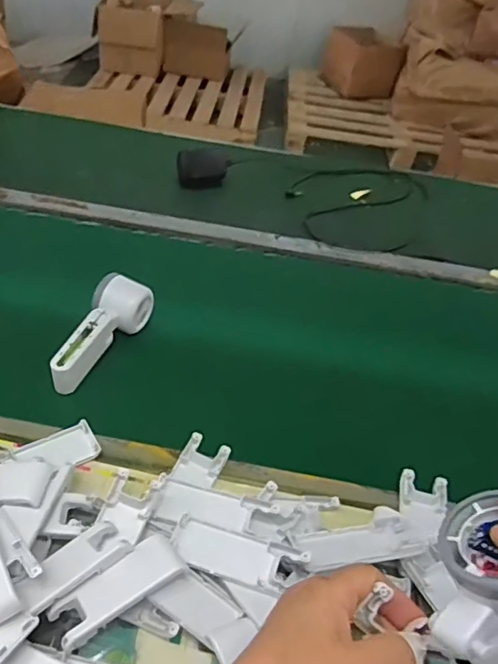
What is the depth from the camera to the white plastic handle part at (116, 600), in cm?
42.0
